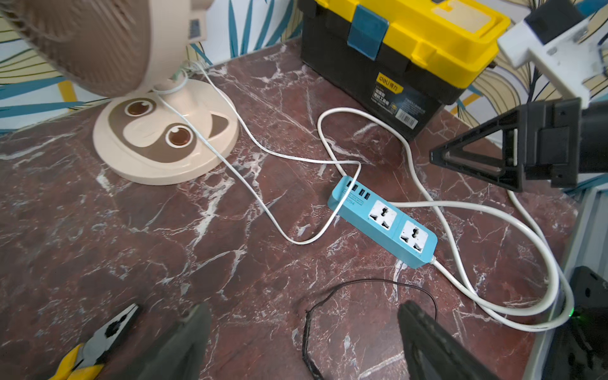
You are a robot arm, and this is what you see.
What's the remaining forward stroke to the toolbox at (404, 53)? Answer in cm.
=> The toolbox at (404, 53): 33.0 cm.
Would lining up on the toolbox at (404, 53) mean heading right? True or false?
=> True.
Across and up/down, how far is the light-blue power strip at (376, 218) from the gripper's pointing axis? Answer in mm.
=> It's 106 mm to the right and 86 mm down in the gripper's frame.
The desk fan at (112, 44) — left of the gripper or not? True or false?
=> True.
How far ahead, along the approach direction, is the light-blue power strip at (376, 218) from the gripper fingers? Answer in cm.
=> About 19.4 cm.
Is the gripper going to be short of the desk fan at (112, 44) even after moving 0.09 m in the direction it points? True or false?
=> True.
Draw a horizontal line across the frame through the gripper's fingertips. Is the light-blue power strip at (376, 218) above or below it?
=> The light-blue power strip at (376, 218) appears above the gripper's fingertips in the frame.
